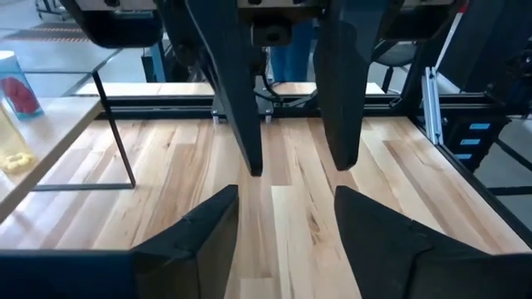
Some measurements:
The gripper needs to line up with the translucent blue bottle; what side-to-side move does that take? -> 25.4 centimetres left
In the image seen by the wrist camera, must the arm shift upward or downward to aim at the translucent blue bottle? -> up
i need the depth for the translucent blue bottle -> 25.9 centimetres
